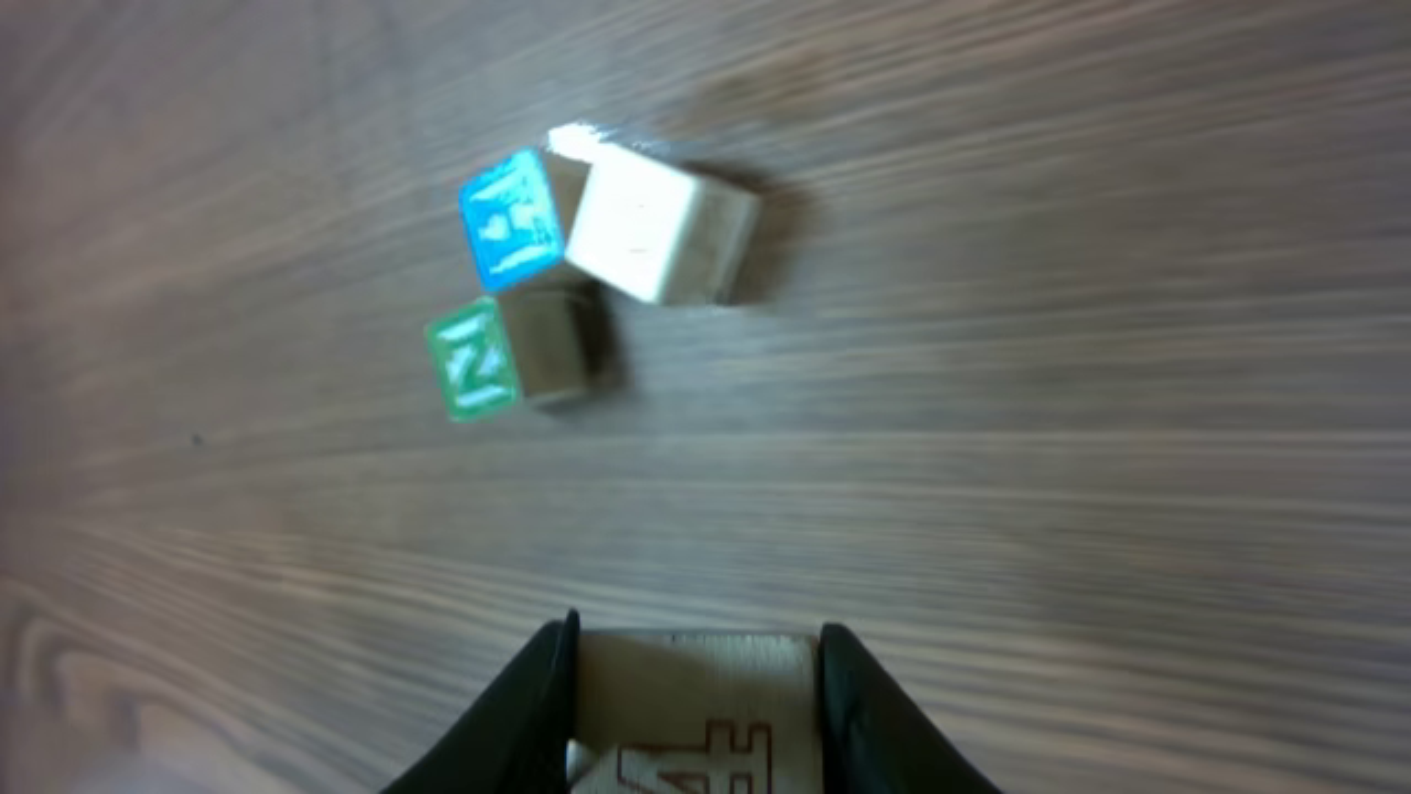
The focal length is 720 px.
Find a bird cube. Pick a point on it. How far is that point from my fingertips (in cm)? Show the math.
Where the fingertips would meet: pixel (696, 658), depth ≈ 9.5 cm
Bird cube: pixel (664, 228), depth ≈ 16.0 cm
Forward = object depth - fingertip depth = 16.0 - 9.5 = 6.5 cm
Right of the fingertips ≈ -0.7 cm
Down from the fingertips ≈ -7.2 cm
Distance = √(forward² + right² + down²) = √(6.5² + (-0.7)² + (-7.2)²) = 9.7 cm
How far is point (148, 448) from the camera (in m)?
0.381
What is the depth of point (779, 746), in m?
0.083
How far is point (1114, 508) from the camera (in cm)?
14.7
